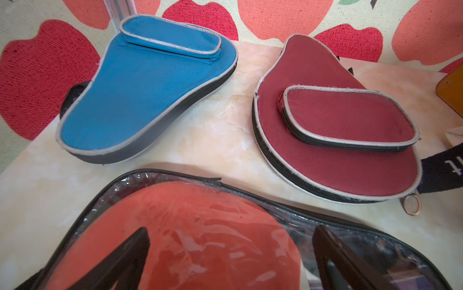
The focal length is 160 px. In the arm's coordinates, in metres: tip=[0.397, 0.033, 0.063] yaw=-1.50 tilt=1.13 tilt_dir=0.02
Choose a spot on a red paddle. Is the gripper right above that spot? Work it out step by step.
Red paddle: pixel (200, 238)
Going straight down, the gripper lands at: (225, 241)
Error right in the picture ≈ -0.018 m
Error up in the picture ≈ 0.001 m
Picture right, in the arm's axes = (cos(yaw), sin(yaw)) = (cos(-1.50), sin(-1.50)) = (0.071, -0.997)
Picture up, in the arm's axes = (-sin(yaw), cos(yaw)) = (0.997, 0.071)
Move = error right × picture right + error up × picture up = -0.018 × (0.071, -0.997) + 0.001 × (0.997, 0.071) = (0.000, 0.018) m
New position = tip + move = (0.397, 0.033) + (0.000, 0.018) = (0.397, 0.051) m
Length of the move = √(0.000² + 0.018²) = 0.018 m
Lined up (within 0.02 m)? 0.018 < 0.02, so yes
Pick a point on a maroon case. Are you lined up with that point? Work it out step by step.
Maroon case: pixel (333, 130)
Going straight down, the gripper lands at: (225, 241)
Error right in the picture ≈ 0.108 m
Error up in the picture ≈ 0.091 m
Picture right, in the arm's axes = (cos(yaw), sin(yaw)) = (cos(-1.50), sin(-1.50)) = (0.071, -0.997)
Picture up, in the arm's axes = (-sin(yaw), cos(yaw)) = (0.997, 0.071)
Move = error right × picture right + error up × picture up = 0.108 × (0.071, -0.997) + 0.091 × (0.997, 0.071) = (0.098, -0.101) m
New position = tip + move = (0.397, 0.033) + (0.098, -0.101) = (0.495, -0.068) m
Length of the move = √(0.098² + (-0.101)²) = 0.141 m
Lined up (within 0.02 m)? 0.141 ≥ 0.02, so no
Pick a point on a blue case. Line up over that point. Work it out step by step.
Blue case: pixel (145, 87)
Going straight down, the gripper lands at: (225, 241)
Error right in the picture ≈ -0.094 m
Error up in the picture ≈ 0.144 m
Picture right, in the arm's axes = (cos(yaw), sin(yaw)) = (cos(-1.50), sin(-1.50)) = (0.071, -0.997)
Picture up, in the arm's axes = (-sin(yaw), cos(yaw)) = (0.997, 0.071)
Move = error right × picture right + error up × picture up = -0.094 × (0.071, -0.997) + 0.144 × (0.997, 0.071) = (0.137, 0.104) m
New position = tip + move = (0.397, 0.033) + (0.137, 0.104) = (0.534, 0.137) m
Length of the move = √(0.137² + 0.104²) = 0.172 m
Lined up to begin with (within 0.02 m)? 0.172 ≥ 0.02, so no
